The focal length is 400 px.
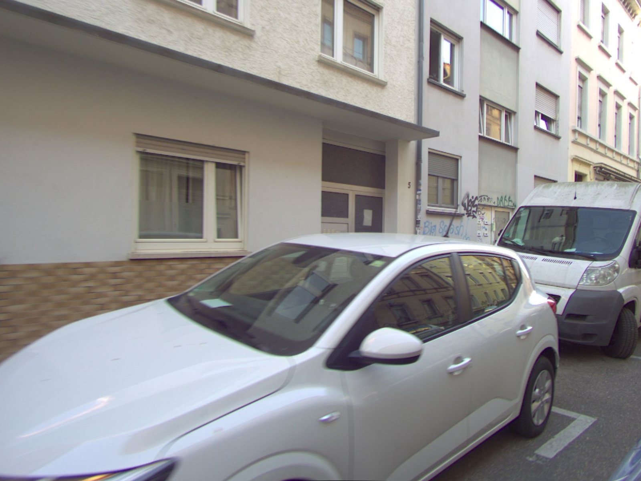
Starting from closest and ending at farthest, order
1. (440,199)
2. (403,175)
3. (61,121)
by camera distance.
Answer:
(61,121)
(403,175)
(440,199)

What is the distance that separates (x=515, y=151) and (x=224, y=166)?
8340 mm

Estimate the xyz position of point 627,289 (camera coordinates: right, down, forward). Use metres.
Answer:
(3.99, 0.61, 4.99)

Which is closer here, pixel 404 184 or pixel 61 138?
pixel 61 138

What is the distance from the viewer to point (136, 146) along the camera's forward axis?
4843 mm

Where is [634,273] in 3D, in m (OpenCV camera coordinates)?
(4.21, 0.43, 5.14)

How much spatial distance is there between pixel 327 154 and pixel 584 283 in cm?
432

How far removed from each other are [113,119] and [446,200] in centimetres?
674

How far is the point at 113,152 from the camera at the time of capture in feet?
15.2

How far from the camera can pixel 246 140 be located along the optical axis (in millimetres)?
5649

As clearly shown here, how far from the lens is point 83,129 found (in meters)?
4.46

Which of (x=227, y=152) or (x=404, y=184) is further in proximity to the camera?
(x=404, y=184)

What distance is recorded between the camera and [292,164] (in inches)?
242

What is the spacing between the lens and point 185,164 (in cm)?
551

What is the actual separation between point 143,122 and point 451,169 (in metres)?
6.53

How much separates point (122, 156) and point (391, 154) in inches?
192

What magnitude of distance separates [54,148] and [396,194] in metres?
5.47

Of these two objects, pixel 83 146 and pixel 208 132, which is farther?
pixel 208 132

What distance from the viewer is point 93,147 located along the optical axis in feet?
14.9

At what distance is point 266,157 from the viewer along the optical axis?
5.87m

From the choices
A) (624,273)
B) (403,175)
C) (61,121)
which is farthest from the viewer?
(403,175)

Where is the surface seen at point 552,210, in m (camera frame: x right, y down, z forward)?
(4.29, -0.54, 7.15)

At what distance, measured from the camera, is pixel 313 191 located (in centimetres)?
640
